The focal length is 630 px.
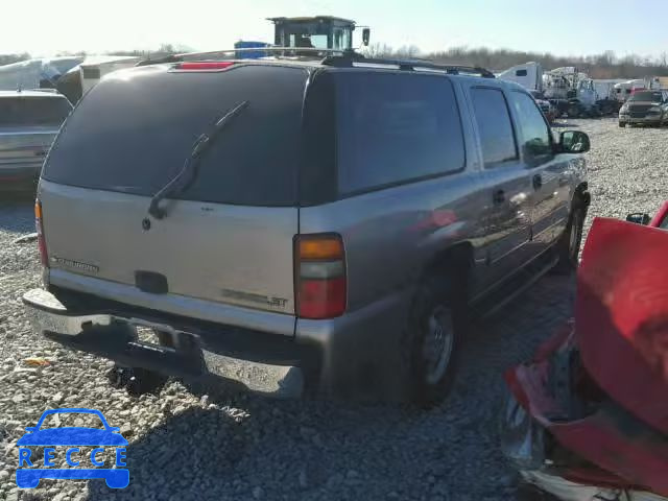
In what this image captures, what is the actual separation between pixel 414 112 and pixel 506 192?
1117 millimetres

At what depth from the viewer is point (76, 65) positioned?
2881cm

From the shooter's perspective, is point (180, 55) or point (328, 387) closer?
point (328, 387)

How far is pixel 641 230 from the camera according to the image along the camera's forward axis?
258 cm

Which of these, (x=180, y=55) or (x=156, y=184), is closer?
(x=156, y=184)

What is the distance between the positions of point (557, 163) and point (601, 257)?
306 centimetres

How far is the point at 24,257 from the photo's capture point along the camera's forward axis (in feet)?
23.0

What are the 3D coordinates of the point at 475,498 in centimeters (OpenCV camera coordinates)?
(65, 115, 292)

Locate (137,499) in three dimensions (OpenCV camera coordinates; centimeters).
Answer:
(-90, 114, 290)

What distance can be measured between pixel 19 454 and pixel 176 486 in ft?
3.00

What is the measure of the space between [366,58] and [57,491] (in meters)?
2.69

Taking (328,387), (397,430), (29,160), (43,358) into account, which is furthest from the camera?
(29,160)

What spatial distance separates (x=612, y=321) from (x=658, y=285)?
224 millimetres

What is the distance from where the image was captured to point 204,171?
9.43 ft

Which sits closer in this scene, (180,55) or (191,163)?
(191,163)

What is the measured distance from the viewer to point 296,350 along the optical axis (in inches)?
109

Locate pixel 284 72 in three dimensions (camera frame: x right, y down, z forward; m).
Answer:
(-0.23, -0.84, 2.98)

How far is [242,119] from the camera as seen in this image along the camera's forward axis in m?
2.88

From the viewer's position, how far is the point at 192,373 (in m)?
2.92

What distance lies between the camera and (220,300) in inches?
114

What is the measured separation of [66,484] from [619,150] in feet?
62.5

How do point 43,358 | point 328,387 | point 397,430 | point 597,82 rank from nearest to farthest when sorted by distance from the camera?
point 328,387
point 397,430
point 43,358
point 597,82

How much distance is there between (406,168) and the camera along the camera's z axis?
3363 mm
